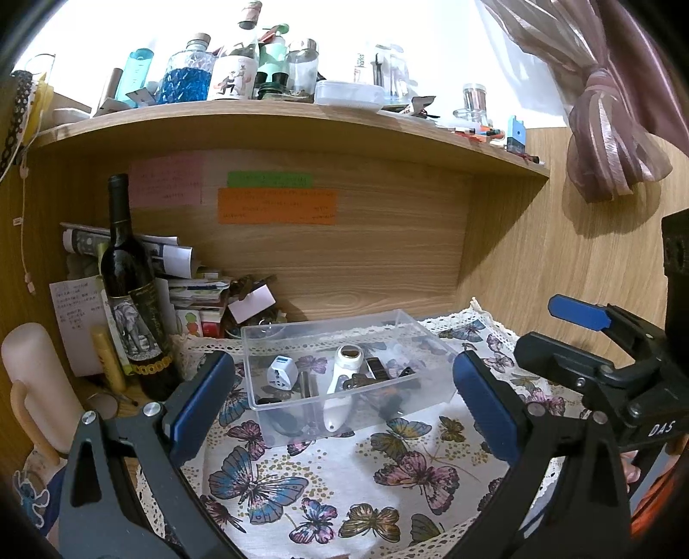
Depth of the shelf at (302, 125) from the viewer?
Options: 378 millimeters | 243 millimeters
243 millimeters
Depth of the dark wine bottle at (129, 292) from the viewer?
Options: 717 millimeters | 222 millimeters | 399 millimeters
222 millimeters
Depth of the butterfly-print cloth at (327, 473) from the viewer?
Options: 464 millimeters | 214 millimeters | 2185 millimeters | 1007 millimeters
214 millimeters
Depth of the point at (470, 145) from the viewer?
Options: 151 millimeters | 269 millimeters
269 millimeters
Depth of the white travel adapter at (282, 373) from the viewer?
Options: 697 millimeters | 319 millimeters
319 millimeters
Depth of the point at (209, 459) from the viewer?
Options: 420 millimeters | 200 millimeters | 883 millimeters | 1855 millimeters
200 millimeters
